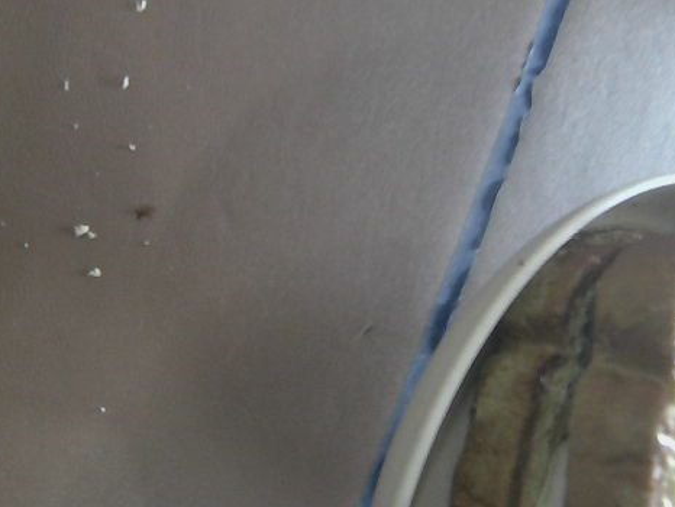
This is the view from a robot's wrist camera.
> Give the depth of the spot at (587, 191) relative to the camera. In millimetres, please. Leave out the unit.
264
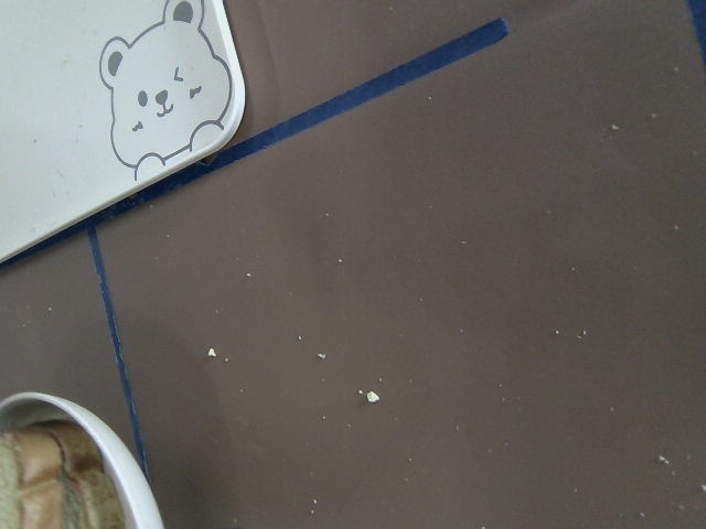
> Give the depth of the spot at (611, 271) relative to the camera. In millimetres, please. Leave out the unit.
224
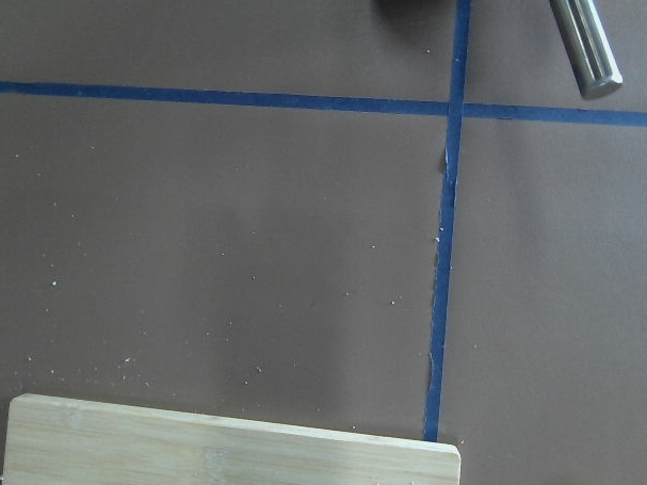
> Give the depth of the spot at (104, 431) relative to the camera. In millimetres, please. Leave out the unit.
365
